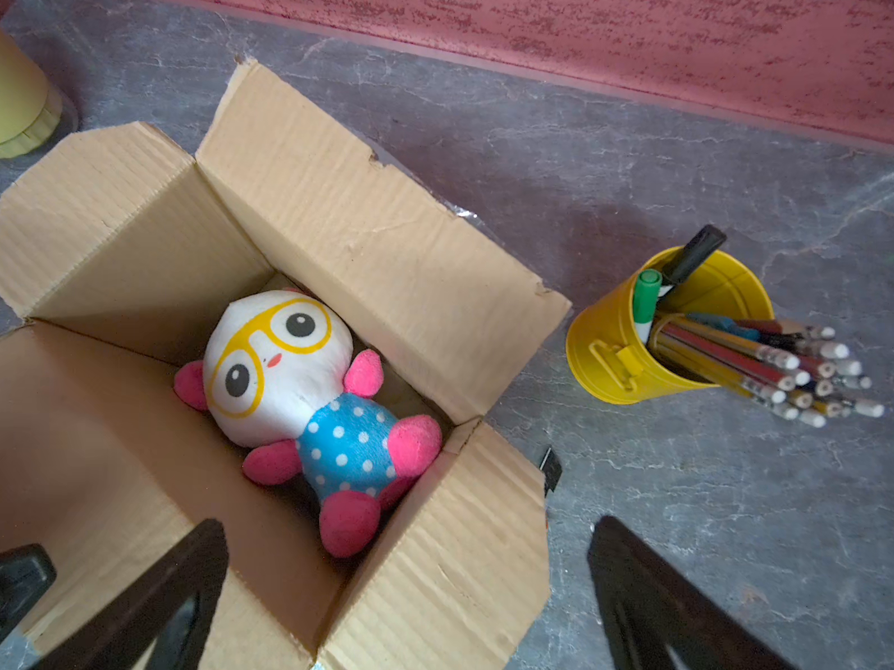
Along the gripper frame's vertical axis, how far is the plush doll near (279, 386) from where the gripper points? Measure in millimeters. 72 millimeters down
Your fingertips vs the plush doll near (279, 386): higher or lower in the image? Lower
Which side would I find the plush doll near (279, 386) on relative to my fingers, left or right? Left
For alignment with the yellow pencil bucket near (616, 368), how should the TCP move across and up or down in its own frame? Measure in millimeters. 164 millimeters right, then 67 millimeters down
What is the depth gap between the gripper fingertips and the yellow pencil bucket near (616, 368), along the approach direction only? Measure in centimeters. Around 17.8 centimeters
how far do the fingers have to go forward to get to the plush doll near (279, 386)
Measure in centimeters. Around 16.6 centimeters
